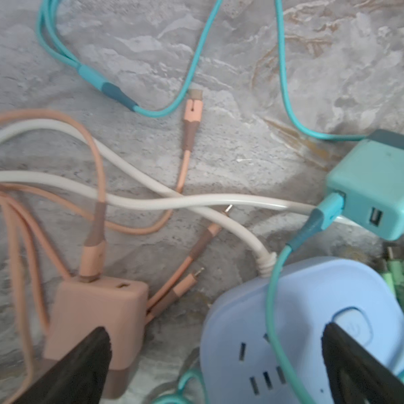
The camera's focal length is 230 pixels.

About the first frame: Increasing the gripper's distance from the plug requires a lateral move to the left.
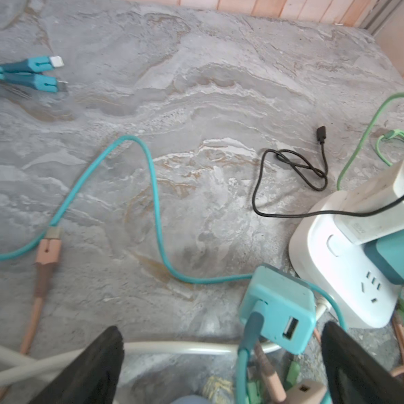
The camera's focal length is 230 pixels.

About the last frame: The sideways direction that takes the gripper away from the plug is left.
